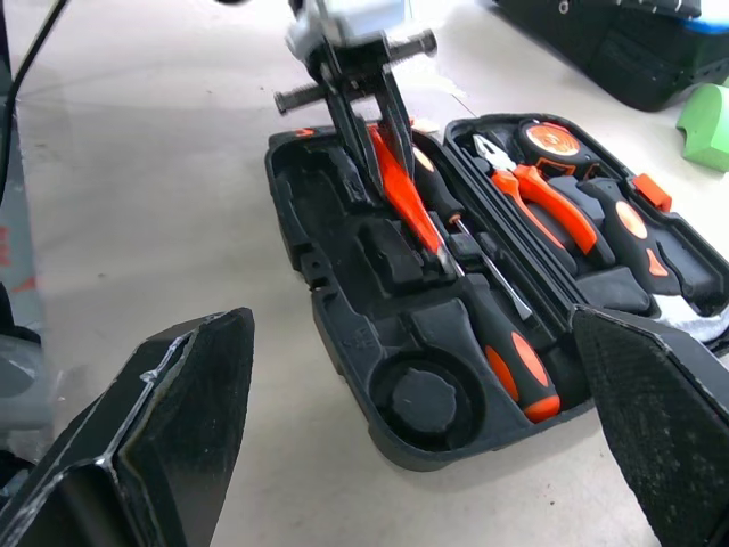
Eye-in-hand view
[request] How far off is the pale table located at 147,172 from whoever took this picture in millimeters?
[reply] 323
[request] I want to know how far the slim all-orange screwdriver located at 401,192 is from the camera. In millimeters, please.
[reply] 297
[request] How much distance separates the camera from the black tool case located at 457,331 in millimeters?
[reply] 245
[request] How far does the camera sit from the spot at pixel 373,62 in millimeters?
[reply] 281
